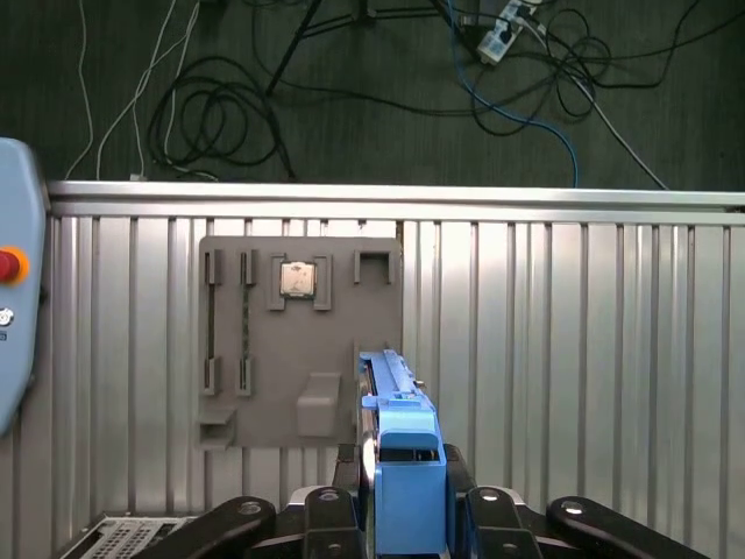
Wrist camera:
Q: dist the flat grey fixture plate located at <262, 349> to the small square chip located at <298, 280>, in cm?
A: Around 8.3 centimeters
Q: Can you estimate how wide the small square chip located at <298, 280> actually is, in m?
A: Around 0.034 meters
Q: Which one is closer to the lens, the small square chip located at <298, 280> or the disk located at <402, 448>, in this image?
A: The disk
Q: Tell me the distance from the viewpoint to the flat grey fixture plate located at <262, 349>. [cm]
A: Around 47.6 centimeters
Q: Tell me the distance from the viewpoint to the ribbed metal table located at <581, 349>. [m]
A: Around 0.494 meters
